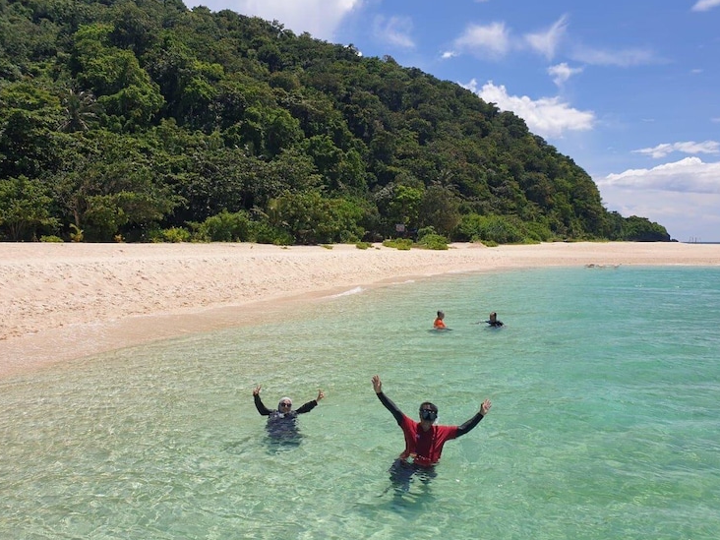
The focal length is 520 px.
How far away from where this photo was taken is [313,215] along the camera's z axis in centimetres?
4410

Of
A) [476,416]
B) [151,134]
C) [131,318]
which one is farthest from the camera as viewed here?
[151,134]

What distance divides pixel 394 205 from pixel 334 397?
49.3 metres

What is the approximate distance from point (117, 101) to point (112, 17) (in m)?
28.2

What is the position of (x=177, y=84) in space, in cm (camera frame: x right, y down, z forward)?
(-2335, -2380, 6626)

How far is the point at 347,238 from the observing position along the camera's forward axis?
49.5 metres

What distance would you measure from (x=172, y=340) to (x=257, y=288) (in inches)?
364

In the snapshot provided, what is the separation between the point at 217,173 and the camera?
4652 centimetres

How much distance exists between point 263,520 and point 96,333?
10292 millimetres

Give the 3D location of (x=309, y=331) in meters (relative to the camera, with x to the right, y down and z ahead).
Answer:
(-1.47, 1.80, 15.06)

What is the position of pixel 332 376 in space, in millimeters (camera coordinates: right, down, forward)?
(-565, 2221, 10852)

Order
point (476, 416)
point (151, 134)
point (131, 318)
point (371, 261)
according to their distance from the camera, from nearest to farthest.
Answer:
point (476, 416) → point (131, 318) → point (371, 261) → point (151, 134)

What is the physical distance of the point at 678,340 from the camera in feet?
47.0

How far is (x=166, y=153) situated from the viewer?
1958 inches

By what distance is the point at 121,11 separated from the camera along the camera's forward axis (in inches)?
2867

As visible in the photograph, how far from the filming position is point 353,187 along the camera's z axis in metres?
69.1

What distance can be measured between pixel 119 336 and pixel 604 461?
38.5 feet

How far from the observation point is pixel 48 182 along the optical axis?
118 feet

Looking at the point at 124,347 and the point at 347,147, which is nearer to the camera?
the point at 124,347

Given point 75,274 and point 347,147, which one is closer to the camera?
point 75,274

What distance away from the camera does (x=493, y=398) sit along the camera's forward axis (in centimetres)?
946

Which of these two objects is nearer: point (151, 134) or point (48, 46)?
point (151, 134)

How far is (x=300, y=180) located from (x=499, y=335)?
139ft
